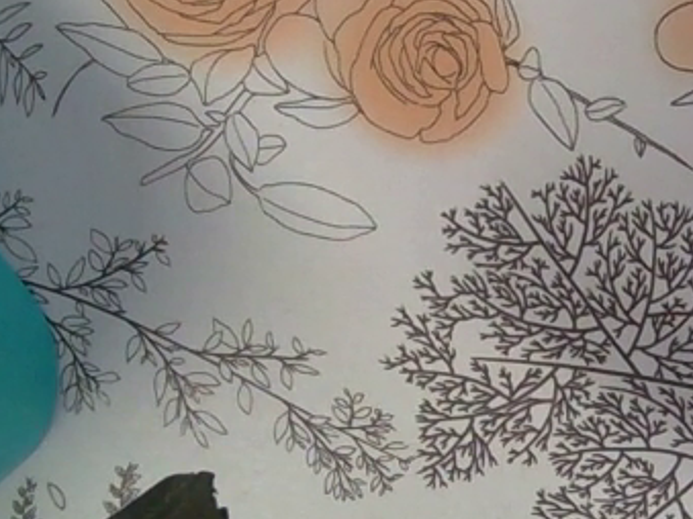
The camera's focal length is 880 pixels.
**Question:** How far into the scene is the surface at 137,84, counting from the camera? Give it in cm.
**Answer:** 15.3 cm

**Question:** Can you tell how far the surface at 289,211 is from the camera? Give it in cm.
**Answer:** 14.8 cm

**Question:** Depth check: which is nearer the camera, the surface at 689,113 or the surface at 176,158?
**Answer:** the surface at 689,113

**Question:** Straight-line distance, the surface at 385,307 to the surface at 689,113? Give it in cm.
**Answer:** 5.7 cm

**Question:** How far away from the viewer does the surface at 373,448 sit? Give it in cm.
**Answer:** 14.9 cm

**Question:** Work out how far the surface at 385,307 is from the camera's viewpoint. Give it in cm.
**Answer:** 14.5 cm

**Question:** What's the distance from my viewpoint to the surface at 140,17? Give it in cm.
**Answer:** 15.1 cm

